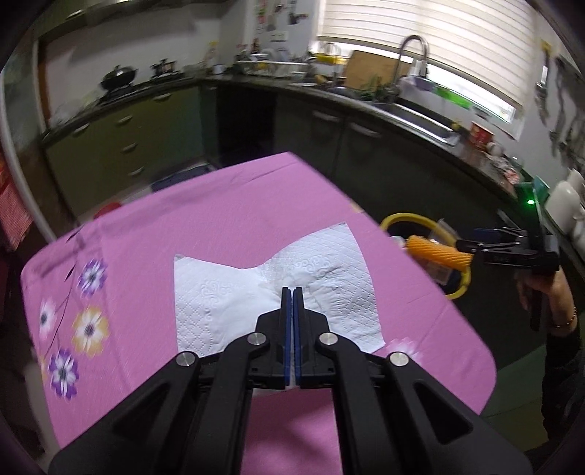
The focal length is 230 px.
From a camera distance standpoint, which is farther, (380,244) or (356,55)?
(356,55)

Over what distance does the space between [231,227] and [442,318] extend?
1.108ft

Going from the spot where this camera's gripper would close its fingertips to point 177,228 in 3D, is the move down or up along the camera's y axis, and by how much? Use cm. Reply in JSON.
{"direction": "up", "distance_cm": 5.1}

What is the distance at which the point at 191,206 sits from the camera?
0.35 metres

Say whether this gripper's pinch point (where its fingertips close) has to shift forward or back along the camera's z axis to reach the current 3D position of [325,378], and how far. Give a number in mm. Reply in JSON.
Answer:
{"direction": "back", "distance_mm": 65}

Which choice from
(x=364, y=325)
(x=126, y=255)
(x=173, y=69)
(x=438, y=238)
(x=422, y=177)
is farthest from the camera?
(x=173, y=69)

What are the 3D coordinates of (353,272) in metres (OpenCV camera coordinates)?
(0.038, 0.020, 0.132)

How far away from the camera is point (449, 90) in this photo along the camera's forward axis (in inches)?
29.75

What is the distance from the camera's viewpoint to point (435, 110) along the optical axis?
2.853 ft

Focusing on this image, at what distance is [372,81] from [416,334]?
49.88 inches

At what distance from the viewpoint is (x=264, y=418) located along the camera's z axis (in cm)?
16.5

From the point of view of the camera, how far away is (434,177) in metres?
0.63

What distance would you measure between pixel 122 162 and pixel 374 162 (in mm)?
1668

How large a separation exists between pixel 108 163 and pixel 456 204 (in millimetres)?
2017

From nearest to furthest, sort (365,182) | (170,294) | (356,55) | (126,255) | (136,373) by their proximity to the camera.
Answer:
1. (136,373)
2. (170,294)
3. (126,255)
4. (365,182)
5. (356,55)

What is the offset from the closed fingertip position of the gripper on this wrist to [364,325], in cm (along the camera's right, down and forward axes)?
(4.5, 1.7, -0.7)

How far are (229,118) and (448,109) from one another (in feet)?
4.32

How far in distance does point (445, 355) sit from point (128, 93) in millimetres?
1997

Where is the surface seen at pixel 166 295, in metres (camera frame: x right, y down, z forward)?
(-0.155, 0.070, 0.244)

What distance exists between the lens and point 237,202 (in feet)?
1.20

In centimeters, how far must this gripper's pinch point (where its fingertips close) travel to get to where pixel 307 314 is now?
3.3

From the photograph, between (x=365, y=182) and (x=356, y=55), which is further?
(x=356, y=55)

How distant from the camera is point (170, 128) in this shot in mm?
1397

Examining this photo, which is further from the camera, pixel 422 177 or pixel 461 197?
pixel 422 177

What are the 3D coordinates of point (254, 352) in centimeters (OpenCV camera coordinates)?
(-1.3, 4.0, 7.2)

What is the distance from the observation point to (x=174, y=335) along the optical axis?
21.2 centimetres

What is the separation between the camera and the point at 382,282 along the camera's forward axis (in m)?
0.29
